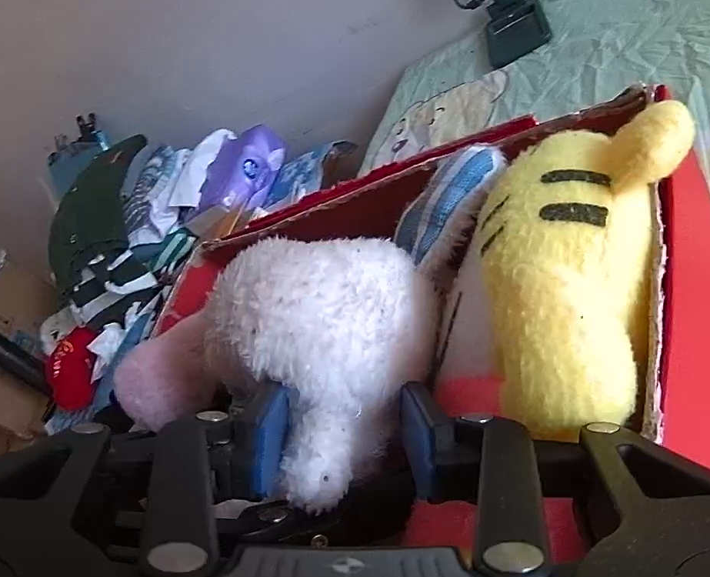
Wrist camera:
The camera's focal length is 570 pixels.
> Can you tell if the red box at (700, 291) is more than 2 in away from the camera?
Yes.
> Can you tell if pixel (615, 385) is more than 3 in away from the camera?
Yes.
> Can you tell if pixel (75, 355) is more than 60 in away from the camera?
No.
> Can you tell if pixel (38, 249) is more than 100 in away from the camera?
No.
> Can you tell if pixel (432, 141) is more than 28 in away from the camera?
No.
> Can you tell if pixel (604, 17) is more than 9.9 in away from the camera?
Yes.
